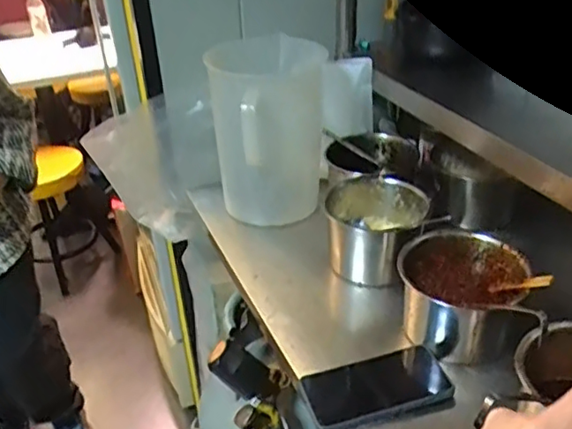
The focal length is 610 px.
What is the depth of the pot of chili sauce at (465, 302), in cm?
75.7
